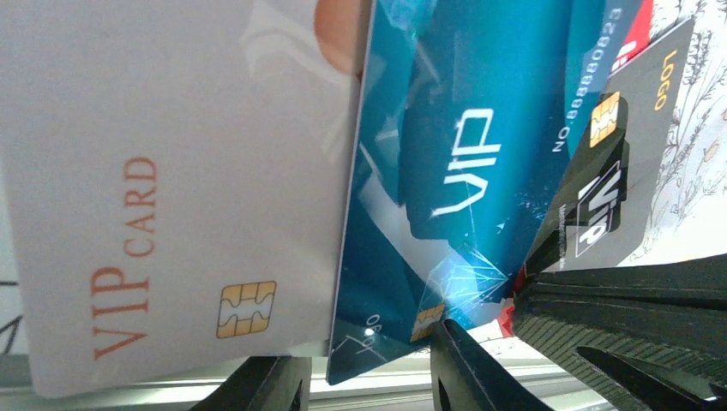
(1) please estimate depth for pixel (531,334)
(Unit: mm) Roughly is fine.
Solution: ~99 mm
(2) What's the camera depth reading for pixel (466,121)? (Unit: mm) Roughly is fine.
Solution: ~61 mm
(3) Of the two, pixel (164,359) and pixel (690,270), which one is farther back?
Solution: pixel (690,270)
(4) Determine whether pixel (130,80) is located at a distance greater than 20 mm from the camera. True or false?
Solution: true
